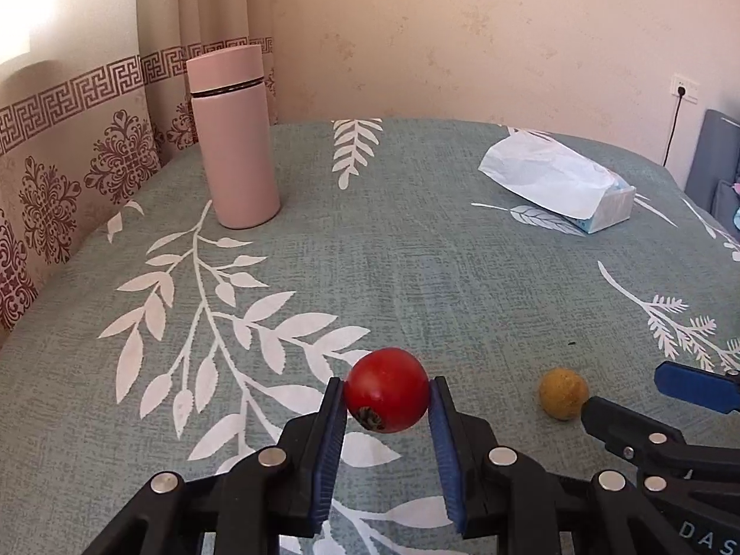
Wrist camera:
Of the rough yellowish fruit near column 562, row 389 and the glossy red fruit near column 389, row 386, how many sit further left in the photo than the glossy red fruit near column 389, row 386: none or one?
none

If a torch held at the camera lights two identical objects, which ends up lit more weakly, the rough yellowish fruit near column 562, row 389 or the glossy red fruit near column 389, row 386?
the rough yellowish fruit

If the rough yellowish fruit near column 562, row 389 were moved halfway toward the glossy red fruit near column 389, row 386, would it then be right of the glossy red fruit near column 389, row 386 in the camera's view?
yes

